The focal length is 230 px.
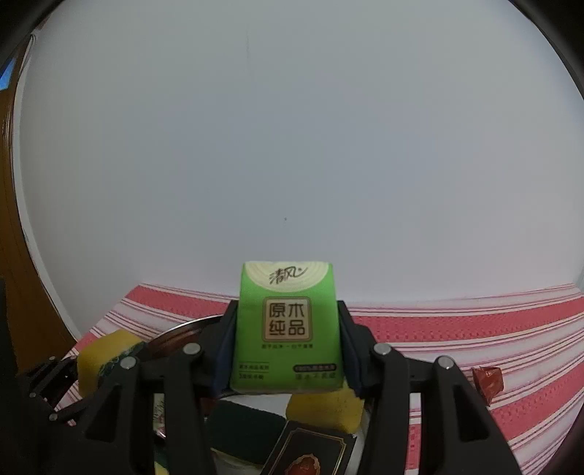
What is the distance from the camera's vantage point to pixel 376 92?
23.0 centimetres

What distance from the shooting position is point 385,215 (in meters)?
0.301

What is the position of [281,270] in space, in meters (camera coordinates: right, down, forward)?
(-0.003, 0.011, 0.111)

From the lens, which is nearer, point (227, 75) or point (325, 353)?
point (325, 353)

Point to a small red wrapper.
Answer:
(487, 380)

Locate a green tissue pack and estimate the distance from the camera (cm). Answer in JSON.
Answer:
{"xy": [287, 329], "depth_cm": 9.1}

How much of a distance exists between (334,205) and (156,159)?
1.054ft

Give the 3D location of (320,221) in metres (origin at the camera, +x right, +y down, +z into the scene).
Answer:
(0.049, -0.041, 0.327)

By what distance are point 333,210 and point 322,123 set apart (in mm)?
125

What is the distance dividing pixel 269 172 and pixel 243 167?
1.59 inches

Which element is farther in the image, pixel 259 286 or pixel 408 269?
pixel 408 269

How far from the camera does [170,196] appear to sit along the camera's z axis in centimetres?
35.6

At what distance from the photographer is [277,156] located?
0.297m

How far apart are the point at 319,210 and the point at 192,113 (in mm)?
258

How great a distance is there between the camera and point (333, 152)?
28.0 centimetres

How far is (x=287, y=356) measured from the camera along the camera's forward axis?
0.281 feet

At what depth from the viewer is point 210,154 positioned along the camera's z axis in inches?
12.26

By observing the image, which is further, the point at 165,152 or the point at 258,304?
the point at 165,152

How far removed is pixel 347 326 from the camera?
0.090 meters
